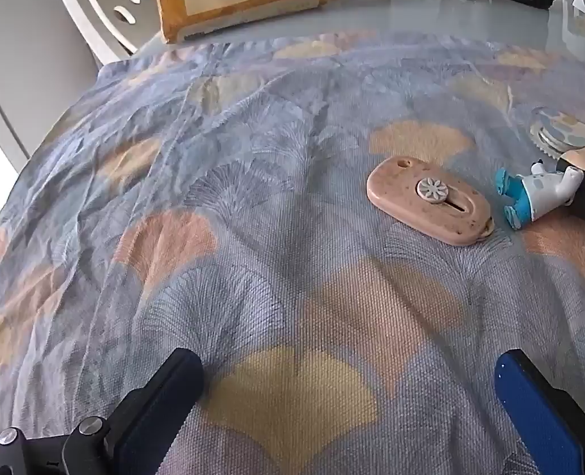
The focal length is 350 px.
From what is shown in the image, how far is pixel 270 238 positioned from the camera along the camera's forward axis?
0.481 ft

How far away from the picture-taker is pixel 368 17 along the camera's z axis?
0.319 m

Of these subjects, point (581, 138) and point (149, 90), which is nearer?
point (581, 138)

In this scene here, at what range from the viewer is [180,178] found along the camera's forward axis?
181mm

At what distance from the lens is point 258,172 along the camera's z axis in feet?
0.570

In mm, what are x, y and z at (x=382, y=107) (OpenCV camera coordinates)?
(53, -80, 198)

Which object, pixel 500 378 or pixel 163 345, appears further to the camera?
pixel 163 345

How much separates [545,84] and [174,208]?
288mm

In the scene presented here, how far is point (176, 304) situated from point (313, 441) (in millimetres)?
74

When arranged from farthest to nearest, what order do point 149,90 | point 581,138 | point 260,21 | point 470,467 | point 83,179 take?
point 260,21
point 149,90
point 83,179
point 581,138
point 470,467

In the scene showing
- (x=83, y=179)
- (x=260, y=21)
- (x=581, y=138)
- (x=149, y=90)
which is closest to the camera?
(x=581, y=138)

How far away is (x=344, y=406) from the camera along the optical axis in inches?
4.02

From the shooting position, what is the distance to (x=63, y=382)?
0.118 m

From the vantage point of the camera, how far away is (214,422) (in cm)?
10.4

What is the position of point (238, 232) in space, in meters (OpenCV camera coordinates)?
(-0.024, -0.002, 0.151)

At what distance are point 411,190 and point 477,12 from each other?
38.3 cm

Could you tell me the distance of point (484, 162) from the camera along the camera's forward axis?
0.160 metres

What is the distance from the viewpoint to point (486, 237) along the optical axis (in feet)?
0.424

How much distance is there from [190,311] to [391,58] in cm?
23.2

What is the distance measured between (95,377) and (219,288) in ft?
0.217

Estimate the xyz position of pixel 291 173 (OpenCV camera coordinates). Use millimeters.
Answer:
(-1, -31, 170)

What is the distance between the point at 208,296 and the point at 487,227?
118mm

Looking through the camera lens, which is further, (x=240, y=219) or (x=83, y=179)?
(x=83, y=179)
